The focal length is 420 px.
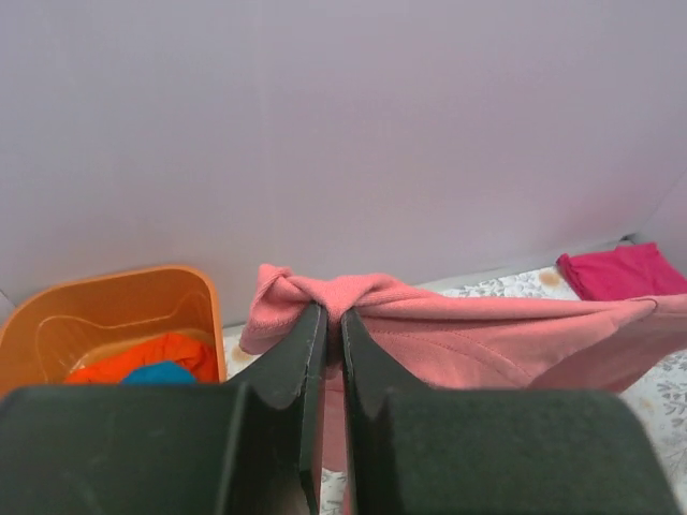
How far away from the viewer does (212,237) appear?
1.987 ft

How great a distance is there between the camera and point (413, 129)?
22.35 inches

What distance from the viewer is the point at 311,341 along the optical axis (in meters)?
0.11

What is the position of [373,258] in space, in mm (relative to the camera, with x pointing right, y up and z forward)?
(66, 6, 738)

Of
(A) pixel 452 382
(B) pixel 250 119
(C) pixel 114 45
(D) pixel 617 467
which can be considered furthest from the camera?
(B) pixel 250 119

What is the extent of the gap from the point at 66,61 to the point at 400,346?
431mm

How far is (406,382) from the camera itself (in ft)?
0.26

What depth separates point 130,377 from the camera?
0.61m

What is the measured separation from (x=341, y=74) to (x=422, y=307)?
0.41 m

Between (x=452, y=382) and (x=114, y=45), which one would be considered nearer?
(x=452, y=382)

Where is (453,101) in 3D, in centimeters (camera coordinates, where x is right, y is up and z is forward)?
(15.7, 21.2, 55.4)

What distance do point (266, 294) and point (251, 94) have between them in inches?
15.56

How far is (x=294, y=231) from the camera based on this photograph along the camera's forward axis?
642 millimetres

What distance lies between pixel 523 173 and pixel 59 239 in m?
0.69

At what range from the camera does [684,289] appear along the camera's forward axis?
2.620 ft

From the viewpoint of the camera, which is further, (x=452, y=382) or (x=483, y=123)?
(x=483, y=123)

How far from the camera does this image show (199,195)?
21.60 inches

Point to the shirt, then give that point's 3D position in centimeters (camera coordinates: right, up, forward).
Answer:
[333, 298], at (-0.1, -1.2, 13.3)

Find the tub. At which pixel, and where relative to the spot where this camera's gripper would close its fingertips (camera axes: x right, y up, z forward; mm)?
(64, 311), offset (-401, -57, 472)
